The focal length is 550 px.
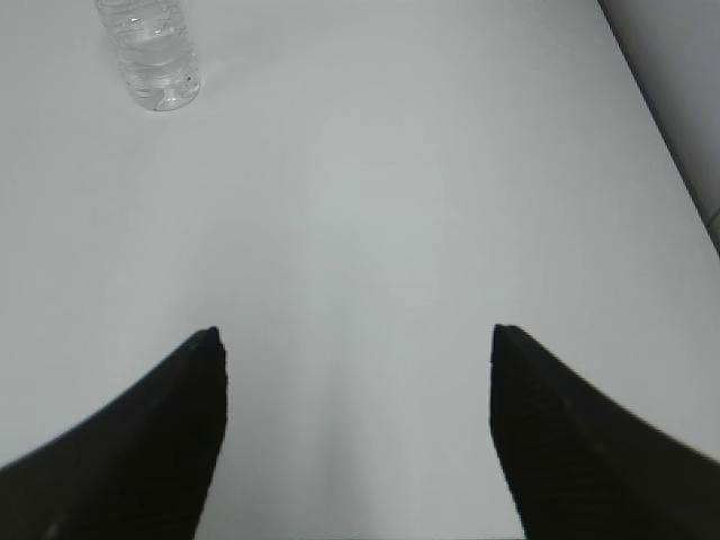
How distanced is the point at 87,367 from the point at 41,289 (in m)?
0.072

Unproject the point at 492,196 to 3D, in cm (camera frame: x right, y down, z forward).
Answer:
(10.3, -4.3, 44.1)

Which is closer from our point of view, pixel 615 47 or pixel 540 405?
pixel 540 405

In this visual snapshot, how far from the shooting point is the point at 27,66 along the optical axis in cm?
51.2

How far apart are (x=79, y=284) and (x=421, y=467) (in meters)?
0.259

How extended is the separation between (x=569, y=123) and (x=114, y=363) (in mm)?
412

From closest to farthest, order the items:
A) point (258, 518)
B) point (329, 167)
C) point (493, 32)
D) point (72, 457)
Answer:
point (72, 457)
point (258, 518)
point (329, 167)
point (493, 32)

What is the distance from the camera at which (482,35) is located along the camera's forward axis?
561 millimetres

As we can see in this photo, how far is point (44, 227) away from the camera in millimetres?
410

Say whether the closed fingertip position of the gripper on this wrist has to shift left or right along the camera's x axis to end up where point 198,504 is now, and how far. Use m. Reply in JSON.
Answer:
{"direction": "left", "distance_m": 0.029}

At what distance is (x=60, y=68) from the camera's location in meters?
0.512

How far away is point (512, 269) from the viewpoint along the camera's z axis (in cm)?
40.2

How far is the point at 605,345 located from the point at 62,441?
35.9 cm

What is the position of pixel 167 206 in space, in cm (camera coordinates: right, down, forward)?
(-15.0, -3.3, 42.5)

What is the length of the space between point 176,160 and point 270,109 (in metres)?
0.095

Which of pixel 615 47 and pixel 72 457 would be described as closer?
pixel 72 457

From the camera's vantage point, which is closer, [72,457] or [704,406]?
[72,457]

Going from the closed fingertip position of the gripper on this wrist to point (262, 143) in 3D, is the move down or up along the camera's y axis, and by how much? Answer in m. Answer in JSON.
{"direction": "up", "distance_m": 0.115}

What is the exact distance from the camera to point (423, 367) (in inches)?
14.09

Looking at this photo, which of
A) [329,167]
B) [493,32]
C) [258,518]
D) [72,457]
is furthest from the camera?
[493,32]

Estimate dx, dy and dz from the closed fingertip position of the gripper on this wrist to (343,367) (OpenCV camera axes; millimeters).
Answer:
(-11, 50, 235)

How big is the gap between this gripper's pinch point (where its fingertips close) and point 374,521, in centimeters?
22.4

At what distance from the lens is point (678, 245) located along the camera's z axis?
0.419 meters

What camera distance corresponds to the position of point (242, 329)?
36.9 cm

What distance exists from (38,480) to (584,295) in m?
0.379

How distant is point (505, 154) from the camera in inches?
18.43

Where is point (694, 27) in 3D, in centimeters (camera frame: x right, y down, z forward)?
(27.2, -18.2, 45.5)
